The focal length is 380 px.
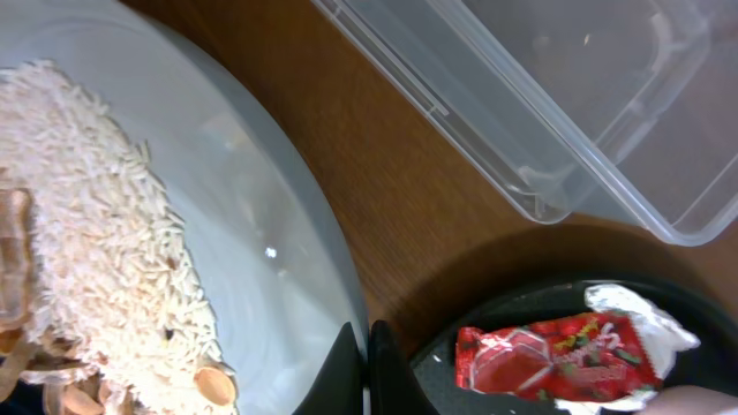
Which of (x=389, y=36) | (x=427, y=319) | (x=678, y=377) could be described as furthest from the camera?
(x=678, y=377)

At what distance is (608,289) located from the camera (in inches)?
10.44

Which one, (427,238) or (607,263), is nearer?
(427,238)

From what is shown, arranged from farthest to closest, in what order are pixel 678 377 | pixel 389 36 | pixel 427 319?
pixel 678 377 → pixel 427 319 → pixel 389 36

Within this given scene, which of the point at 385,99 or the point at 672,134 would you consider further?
the point at 672,134

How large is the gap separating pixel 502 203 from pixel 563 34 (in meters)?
0.124

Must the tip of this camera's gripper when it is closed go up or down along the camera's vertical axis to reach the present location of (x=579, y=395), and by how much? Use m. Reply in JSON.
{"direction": "down", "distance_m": 0.091}

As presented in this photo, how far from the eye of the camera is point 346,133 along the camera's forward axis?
24.3 cm

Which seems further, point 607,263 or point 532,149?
point 607,263

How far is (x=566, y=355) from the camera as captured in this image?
25.8 cm

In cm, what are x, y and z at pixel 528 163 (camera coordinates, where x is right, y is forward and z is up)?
(10.9, 25.7, 3.1)

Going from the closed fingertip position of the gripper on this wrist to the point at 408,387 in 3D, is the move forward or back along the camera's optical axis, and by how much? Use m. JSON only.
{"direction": "back", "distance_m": 0.033}

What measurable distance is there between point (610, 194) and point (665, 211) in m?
0.032

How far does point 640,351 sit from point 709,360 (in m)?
0.084

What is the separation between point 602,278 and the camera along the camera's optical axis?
266 millimetres

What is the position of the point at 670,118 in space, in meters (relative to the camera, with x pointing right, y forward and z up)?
(0.221, 0.273, 0.067)

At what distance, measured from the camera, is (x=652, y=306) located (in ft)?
0.870

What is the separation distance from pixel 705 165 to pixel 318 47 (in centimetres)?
30.0

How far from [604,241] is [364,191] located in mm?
185

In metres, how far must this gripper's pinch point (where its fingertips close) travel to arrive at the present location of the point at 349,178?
0.160

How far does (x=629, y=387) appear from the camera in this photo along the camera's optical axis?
247mm

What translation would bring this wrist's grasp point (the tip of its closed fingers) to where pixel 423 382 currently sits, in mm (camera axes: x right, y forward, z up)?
(38, 161, -86)

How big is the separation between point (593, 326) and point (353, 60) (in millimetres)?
248

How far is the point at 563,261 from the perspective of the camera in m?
0.273

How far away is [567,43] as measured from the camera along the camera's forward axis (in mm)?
257

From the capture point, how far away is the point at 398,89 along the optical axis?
0.806ft

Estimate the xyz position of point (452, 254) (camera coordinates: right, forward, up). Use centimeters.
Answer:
(5.7, 25.9, -3.2)
